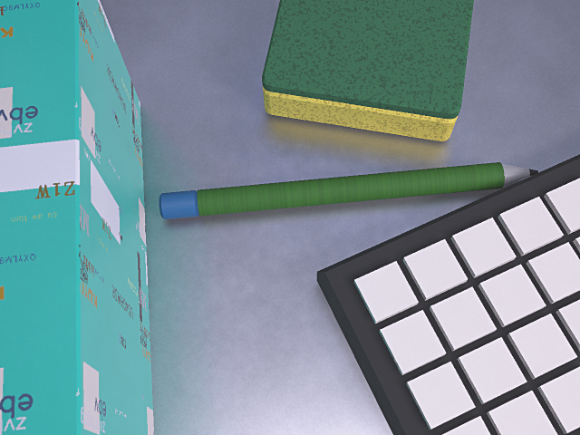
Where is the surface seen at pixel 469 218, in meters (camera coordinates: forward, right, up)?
(0.262, 0.064, 0.000)

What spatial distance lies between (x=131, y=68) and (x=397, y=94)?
4.39 inches

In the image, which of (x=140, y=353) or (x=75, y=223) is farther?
(x=140, y=353)

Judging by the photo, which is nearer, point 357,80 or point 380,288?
point 380,288

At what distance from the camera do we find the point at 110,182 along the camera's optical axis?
224 mm

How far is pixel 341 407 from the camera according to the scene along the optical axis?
0.828ft

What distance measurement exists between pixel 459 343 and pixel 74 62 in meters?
0.15

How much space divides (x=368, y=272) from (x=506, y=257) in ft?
0.15

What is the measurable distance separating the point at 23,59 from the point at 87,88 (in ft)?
0.06

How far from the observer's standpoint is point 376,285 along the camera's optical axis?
25.1 cm

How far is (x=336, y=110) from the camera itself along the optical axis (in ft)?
0.92

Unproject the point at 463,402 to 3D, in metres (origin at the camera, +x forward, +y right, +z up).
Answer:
(0.236, 0.055, -0.059)

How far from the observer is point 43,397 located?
0.546 ft

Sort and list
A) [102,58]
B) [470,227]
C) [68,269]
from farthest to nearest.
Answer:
1. [470,227]
2. [102,58]
3. [68,269]

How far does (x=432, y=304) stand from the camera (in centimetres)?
25.1

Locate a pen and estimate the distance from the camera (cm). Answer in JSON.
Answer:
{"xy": [339, 189], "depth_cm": 27.2}

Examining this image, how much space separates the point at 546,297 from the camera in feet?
0.82

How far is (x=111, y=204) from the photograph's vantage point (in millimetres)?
222
